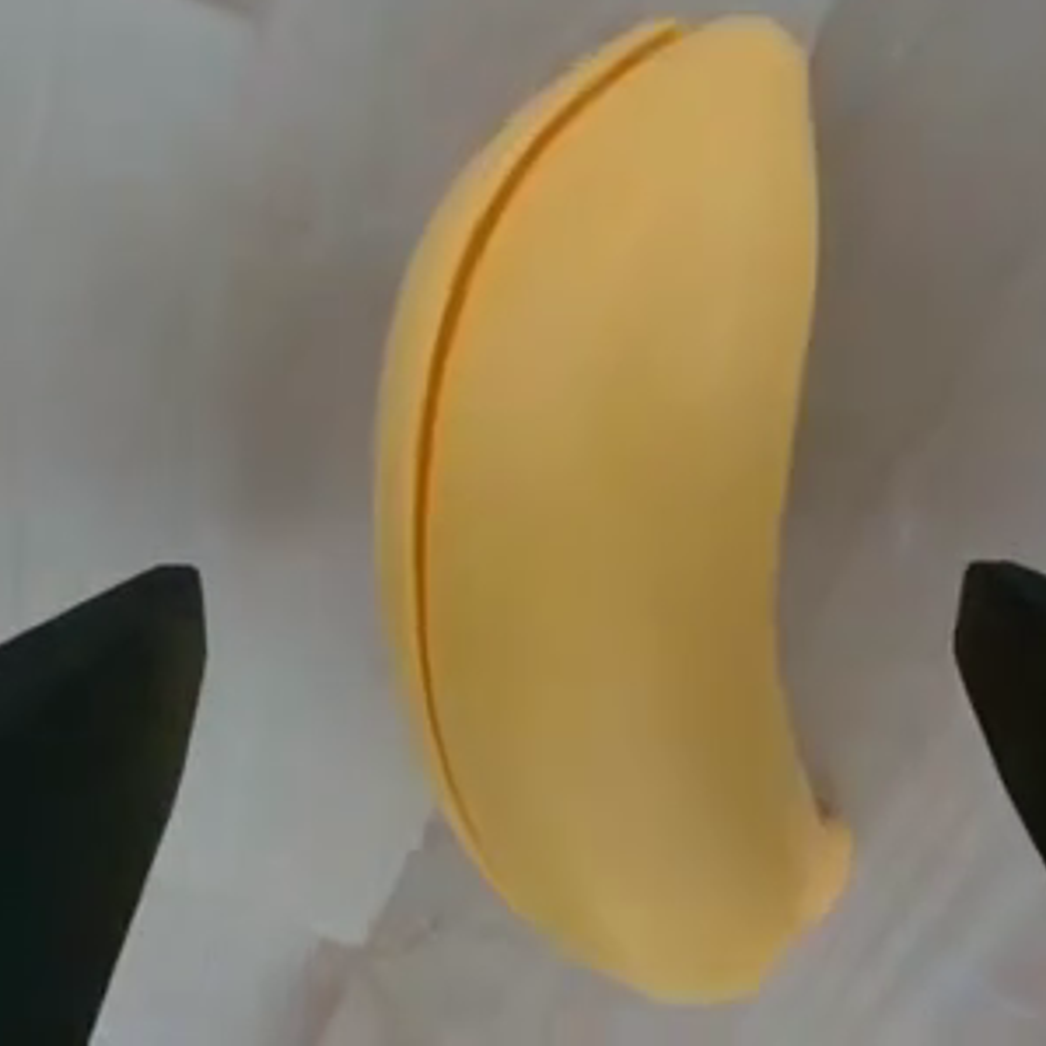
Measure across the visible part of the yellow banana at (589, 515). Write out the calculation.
Real size ~ 3.4 cm
Endpoints: (379, 527), (784, 505)
Apparent size = sqrt((784 - 379)**2 + (527 - 505)**2) = 406 px
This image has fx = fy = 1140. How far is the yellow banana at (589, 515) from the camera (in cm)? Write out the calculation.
Depth = focal length * real size / apparent size = 1140 * 3.4 / 406 = 9.5 cm
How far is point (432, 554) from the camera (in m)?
0.088
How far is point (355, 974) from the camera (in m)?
0.135
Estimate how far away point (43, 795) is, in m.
0.077
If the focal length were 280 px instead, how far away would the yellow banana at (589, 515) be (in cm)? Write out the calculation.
Depth = focal length * real size / apparent size = 280 * 3.4 / 406 = 2.3 cm
